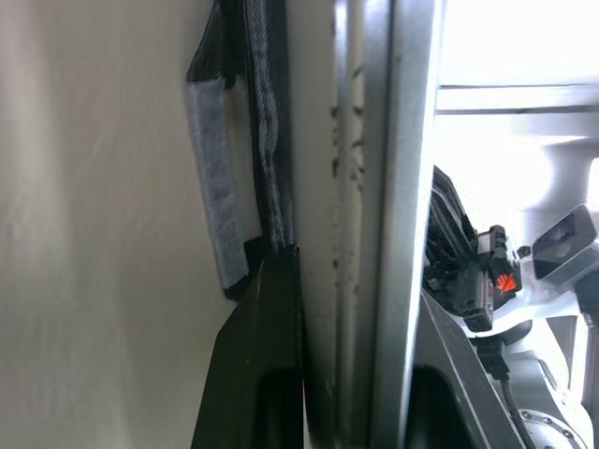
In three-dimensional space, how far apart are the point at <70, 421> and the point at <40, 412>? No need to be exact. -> About 8 mm
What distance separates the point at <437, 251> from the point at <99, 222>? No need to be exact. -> About 169 mm
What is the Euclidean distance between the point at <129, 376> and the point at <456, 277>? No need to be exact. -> About 171 mm
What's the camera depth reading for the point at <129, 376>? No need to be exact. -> About 93 mm
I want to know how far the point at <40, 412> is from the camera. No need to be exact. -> About 75 mm
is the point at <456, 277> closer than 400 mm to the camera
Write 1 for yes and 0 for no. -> 1
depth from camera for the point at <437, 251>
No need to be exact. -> About 201 mm
